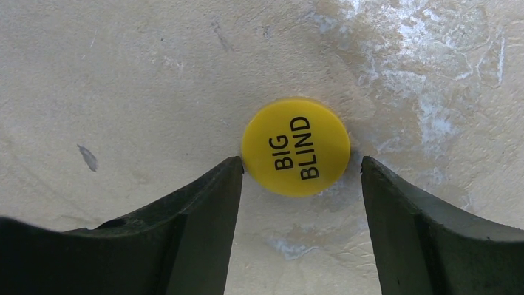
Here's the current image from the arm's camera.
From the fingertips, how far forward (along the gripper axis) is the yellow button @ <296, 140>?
12 millimeters
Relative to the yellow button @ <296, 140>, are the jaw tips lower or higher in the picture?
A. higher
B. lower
B. lower
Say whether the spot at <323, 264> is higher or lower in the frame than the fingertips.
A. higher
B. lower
B. lower
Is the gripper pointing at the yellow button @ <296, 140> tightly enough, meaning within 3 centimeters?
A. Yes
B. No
A. Yes
